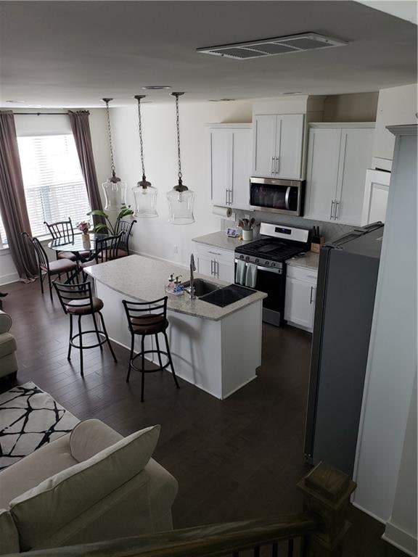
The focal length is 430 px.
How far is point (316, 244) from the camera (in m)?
5.742
